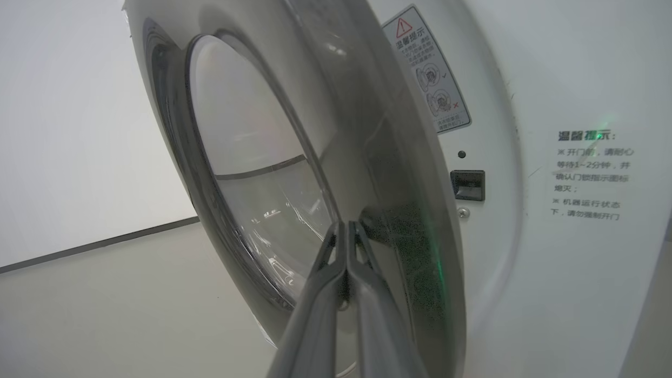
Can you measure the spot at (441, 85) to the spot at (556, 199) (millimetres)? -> 87 millimetres.
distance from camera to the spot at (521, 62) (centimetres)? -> 11.9 centimetres.
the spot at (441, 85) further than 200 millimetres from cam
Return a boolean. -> False
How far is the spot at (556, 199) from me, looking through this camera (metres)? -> 0.131 metres.
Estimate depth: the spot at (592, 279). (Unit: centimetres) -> 13.1 centimetres.
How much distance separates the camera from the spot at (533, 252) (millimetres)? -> 155 millimetres.
